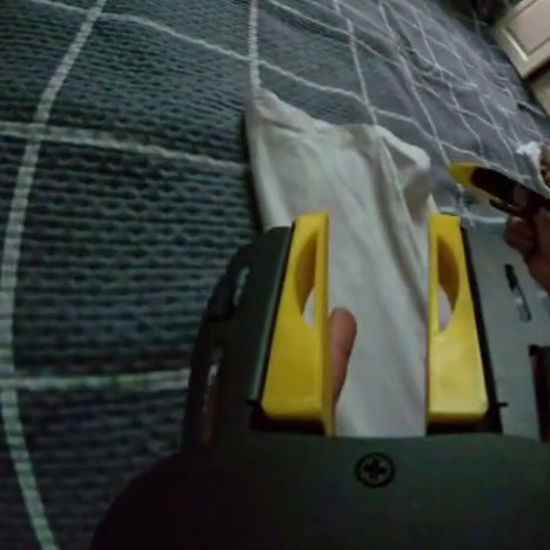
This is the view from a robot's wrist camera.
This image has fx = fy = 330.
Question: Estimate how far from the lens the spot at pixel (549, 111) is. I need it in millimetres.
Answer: Roughly 1029 millimetres.

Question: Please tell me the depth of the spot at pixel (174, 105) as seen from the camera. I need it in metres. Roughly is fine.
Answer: Roughly 0.26 metres.

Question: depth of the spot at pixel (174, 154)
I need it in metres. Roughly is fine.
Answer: Roughly 0.25 metres.

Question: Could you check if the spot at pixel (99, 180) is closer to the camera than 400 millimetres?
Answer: Yes

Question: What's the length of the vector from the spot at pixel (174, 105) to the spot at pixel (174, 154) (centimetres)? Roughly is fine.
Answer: Just about 5 centimetres.

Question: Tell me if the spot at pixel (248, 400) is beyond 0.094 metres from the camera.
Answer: No

